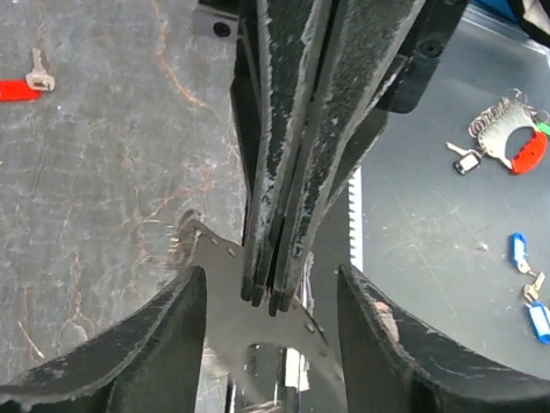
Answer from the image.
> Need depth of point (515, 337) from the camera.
Close to 56.1 centimetres.
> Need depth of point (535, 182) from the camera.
Close to 70.0 centimetres.
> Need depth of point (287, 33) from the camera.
Close to 10.6 centimetres.
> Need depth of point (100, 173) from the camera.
Close to 46.0 centimetres.
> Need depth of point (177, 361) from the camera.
Close to 10.1 centimetres.
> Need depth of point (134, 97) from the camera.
Close to 51.1 centimetres.
